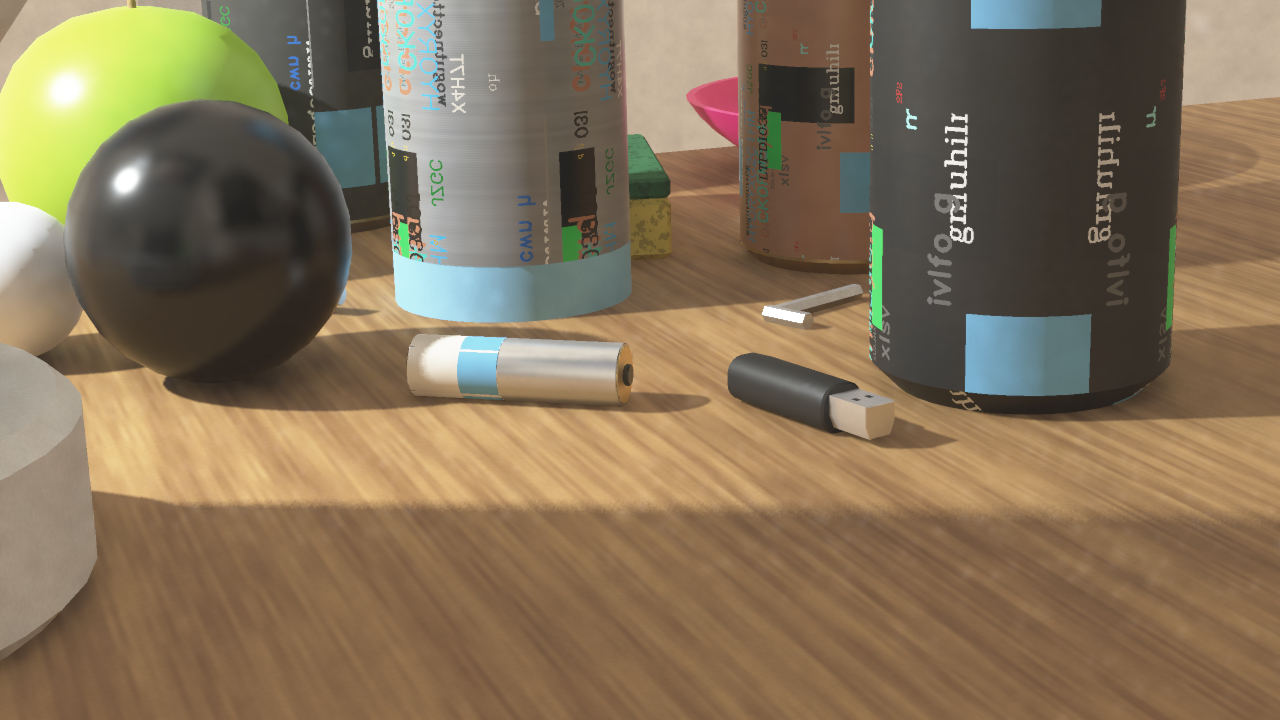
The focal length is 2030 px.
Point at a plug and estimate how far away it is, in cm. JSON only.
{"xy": [809, 396], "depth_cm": 43.2}
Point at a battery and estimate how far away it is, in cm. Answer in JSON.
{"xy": [520, 369], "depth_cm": 45.5}
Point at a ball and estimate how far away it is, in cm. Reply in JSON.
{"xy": [208, 240], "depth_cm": 44.8}
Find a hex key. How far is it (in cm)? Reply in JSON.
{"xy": [809, 305], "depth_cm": 53.3}
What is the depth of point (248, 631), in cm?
33.7
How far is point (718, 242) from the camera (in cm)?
62.5
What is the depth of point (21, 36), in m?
3.813
